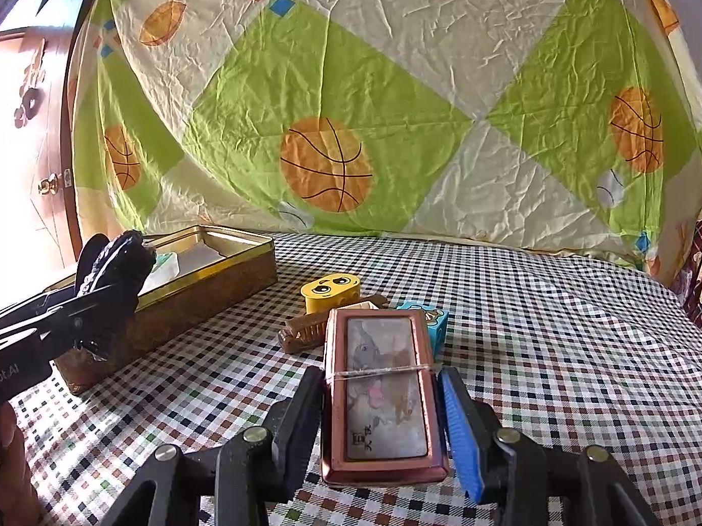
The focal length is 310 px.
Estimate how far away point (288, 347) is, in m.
0.231
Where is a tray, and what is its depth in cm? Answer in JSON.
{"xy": [198, 294], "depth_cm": 26.3}
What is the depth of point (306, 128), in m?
0.432
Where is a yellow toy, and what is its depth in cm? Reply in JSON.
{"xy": [329, 292], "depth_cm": 27.0}
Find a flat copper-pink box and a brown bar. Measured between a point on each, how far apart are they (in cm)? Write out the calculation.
Flat copper-pink box: pixel (384, 386), depth ≈ 10.7 cm
Brown bar: pixel (305, 333), depth ≈ 23.6 cm
Gap across the image ≈ 5.9 cm
Depth gap = 23.6 - 10.7 = 12.9 cm
Distance = √(gap across the image² + depth gap²) = √(5.9² + 12.9²) = 14.2 cm
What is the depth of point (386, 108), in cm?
40.7
